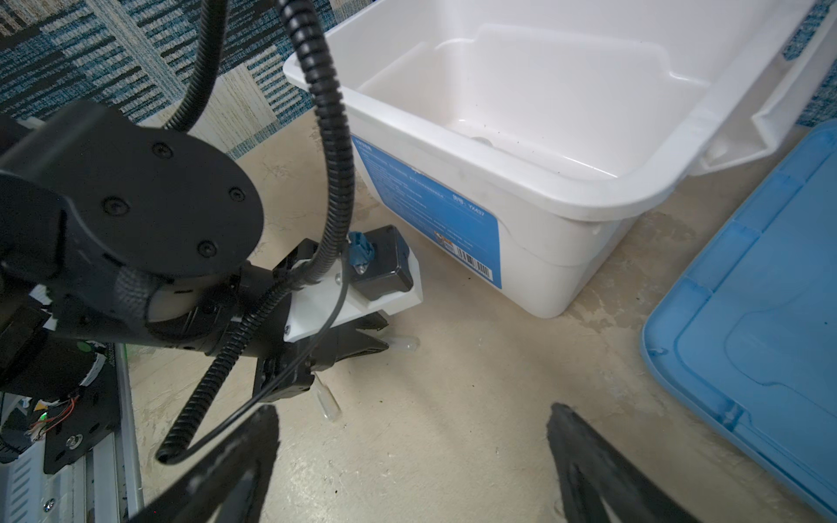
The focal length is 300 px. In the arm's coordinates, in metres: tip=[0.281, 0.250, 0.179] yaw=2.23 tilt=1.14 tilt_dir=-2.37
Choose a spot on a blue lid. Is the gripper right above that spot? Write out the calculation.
Blue lid: pixel (739, 333)
Going straight down, the gripper lands at: (462, 469)
Error right in the picture ≈ 0.217 m
Error up in the picture ≈ 0.073 m
Picture right, in the arm's axes = (cos(yaw), sin(yaw)) = (cos(2.23), sin(2.23)) = (-0.612, 0.790)
Picture up, in the arm's axes = (-sin(yaw), cos(yaw)) = (-0.790, -0.612)
Move = error right × picture right + error up × picture up = 0.217 × (-0.612, 0.790) + 0.073 × (-0.790, -0.612) = (-0.190, 0.127) m
New position = tip + move = (0.281, 0.250) + (-0.190, 0.127) = (0.091, 0.377) m
Length of the move = √((-0.190)² + 0.127²) = 0.229 m
Lined up (within 0.02 m)? 0.229 ≥ 0.02, so no
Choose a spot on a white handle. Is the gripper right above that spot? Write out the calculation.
White handle: pixel (751, 137)
Going straight down, the gripper lands at: (462, 469)
Error right in the picture ≈ 0.146 m
Error up in the picture ≈ 0.092 m
Picture right, in the arm's axes = (cos(yaw), sin(yaw)) = (cos(2.23), sin(2.23)) = (-0.612, 0.790)
Picture up, in the arm's axes = (-sin(yaw), cos(yaw)) = (-0.790, -0.612)
Move = error right × picture right + error up × picture up = 0.146 × (-0.612, 0.790) + 0.092 × (-0.790, -0.612) = (-0.162, 0.059) m
New position = tip + move = (0.281, 0.250) + (-0.162, 0.059) = (0.119, 0.309) m
Length of the move = √((-0.162)² + 0.059²) = 0.172 m
Lined up (within 0.02 m)? 0.172 ≥ 0.02, so no
